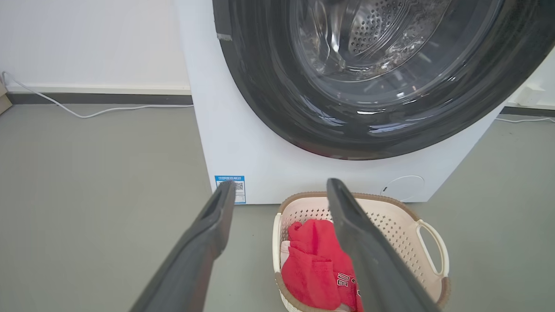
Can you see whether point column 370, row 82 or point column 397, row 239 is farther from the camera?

It's point column 397, row 239.

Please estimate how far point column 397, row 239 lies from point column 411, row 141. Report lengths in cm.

About 22.3 cm apart.

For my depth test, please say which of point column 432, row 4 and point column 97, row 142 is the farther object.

Point column 97, row 142, I'd say.

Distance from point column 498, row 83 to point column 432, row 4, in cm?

That's roughly 16.2 cm.

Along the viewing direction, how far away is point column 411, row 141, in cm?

That's 40.3 cm.

